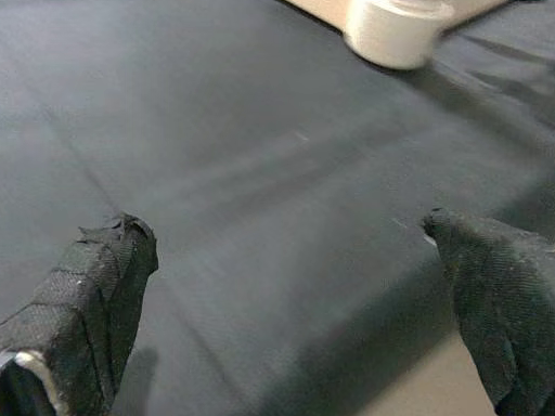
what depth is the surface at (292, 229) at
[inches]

7.5 inches.

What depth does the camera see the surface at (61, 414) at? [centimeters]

6.4 centimeters.

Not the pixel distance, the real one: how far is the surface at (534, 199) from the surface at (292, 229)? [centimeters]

13.2 centimeters.

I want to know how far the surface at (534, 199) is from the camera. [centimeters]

22.9 centimeters.

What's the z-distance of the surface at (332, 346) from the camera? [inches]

6.3 inches.

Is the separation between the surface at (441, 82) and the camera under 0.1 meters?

No.

